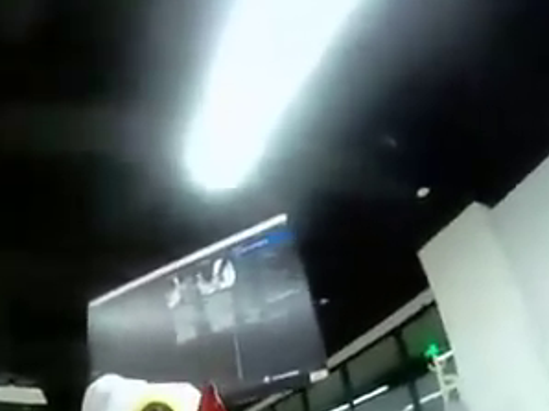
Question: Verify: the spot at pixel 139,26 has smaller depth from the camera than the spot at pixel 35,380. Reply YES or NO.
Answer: YES

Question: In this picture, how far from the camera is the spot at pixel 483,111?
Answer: 7 feet

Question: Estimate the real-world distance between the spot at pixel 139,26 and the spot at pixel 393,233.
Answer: 7 feet

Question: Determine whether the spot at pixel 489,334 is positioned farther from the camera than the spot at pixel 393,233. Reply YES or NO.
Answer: NO

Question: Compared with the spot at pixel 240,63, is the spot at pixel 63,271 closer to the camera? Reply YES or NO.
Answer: NO

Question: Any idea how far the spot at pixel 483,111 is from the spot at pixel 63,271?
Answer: 10 feet

